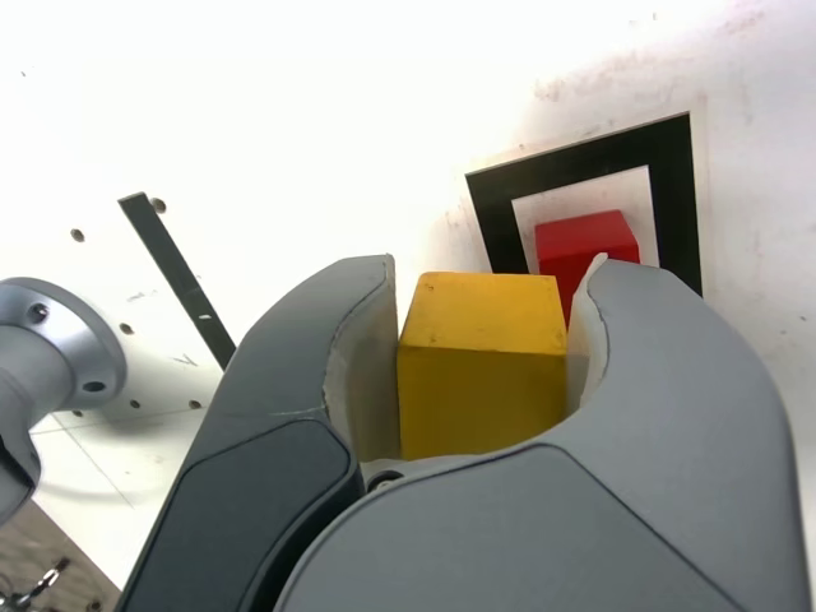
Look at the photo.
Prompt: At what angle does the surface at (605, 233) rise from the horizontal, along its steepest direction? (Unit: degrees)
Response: 90°

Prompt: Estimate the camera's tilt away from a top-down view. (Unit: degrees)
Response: 32°

